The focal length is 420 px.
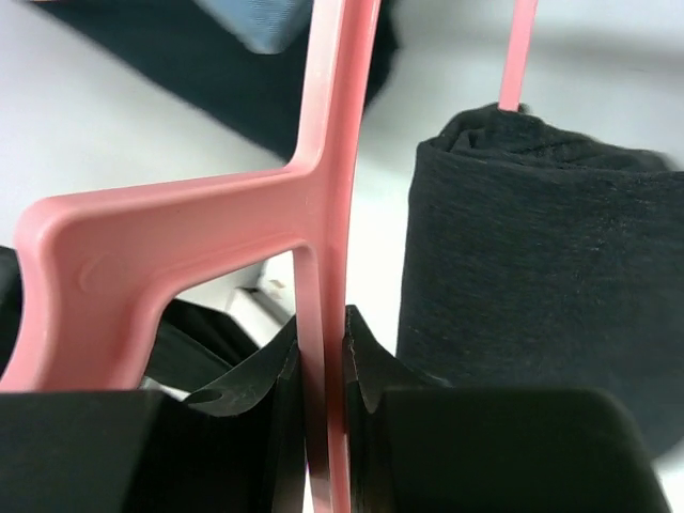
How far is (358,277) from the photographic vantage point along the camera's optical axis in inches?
22.43

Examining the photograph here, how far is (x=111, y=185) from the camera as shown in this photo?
1.777ft

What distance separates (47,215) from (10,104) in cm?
51.0

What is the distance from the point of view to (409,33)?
52.8 cm

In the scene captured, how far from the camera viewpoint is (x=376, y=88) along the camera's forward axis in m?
0.559

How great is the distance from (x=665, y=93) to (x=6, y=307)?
45.5 centimetres

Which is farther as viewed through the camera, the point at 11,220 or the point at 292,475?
the point at 11,220

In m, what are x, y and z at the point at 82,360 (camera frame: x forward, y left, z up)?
(0.071, 0.044, -0.017)

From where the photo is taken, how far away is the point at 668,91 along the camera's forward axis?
0.346 m

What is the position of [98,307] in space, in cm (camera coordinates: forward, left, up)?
(7.0, 4.1, -0.8)

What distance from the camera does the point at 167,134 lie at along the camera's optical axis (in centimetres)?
56.2

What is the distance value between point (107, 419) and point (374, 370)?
6.1cm

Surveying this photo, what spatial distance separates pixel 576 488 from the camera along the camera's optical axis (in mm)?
29

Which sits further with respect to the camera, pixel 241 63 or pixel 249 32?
pixel 241 63

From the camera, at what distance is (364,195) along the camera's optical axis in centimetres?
56.9

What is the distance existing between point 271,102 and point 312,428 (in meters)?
0.478

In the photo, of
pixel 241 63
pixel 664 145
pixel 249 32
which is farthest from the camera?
pixel 241 63

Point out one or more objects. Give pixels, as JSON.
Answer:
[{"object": "hanger", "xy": [215, 229]}, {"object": "trousers", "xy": [534, 290]}]
